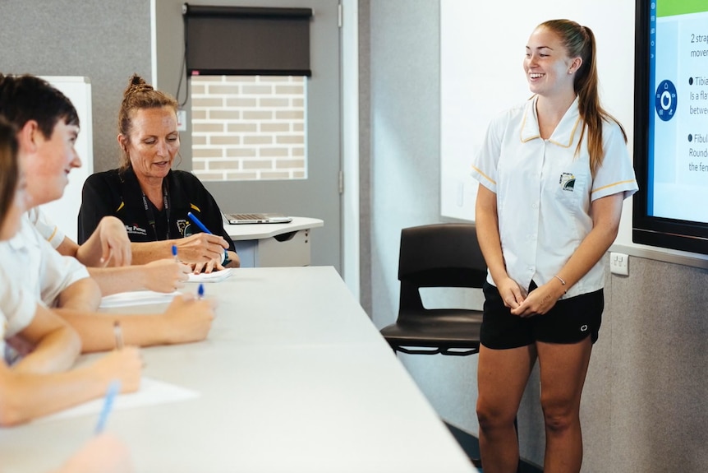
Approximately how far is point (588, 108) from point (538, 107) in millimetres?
144

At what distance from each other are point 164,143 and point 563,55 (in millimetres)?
1189

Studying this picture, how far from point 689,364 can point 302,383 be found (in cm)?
141

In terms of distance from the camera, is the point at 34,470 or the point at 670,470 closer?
the point at 34,470

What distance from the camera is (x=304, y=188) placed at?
4598 millimetres

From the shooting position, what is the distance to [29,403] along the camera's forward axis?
3.74ft

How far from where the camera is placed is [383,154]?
433cm

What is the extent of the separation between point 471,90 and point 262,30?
4.81ft

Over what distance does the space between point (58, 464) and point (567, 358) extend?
4.81 feet

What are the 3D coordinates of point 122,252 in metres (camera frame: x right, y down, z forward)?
(-0.56, 0.04, 2.04)

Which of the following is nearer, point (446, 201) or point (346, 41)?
point (446, 201)

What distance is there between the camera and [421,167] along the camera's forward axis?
3.93 m

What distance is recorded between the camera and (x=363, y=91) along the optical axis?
4.46 meters

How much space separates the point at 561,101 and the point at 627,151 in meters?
0.21

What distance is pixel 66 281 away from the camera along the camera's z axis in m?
1.75

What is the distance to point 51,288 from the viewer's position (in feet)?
5.65

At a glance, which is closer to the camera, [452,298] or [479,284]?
[479,284]

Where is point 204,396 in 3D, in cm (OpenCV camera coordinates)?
(-22, 24, 127)

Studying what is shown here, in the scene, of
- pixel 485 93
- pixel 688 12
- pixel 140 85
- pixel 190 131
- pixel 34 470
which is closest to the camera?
pixel 34 470

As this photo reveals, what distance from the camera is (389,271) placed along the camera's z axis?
14.1 feet

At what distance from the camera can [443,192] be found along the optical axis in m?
3.72

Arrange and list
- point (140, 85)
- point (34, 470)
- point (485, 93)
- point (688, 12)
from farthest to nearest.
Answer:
point (485, 93), point (140, 85), point (688, 12), point (34, 470)

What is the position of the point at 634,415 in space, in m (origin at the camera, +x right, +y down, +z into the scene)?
(0.85, 0.54, 2.56)
